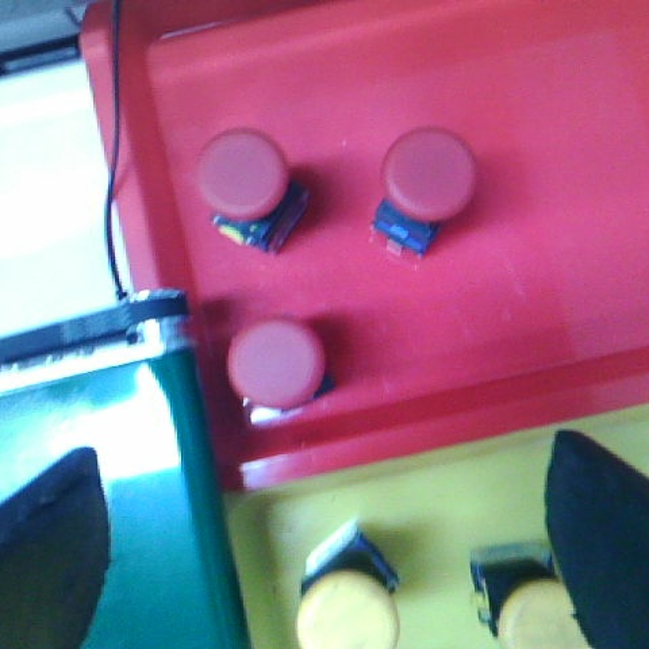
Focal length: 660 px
Q1. is the red button at pixel x=241, y=162 thinner than 6 cm across
Yes or no?
A1. yes

Q2. The red tray at pixel x=590, y=287 — depth in cm?
A2. 33.2 cm

Q3. Work out whether the yellow tray at pixel x=434, y=506 or the red button at pixel x=241, y=162 is the more distant one.
A3. the yellow tray

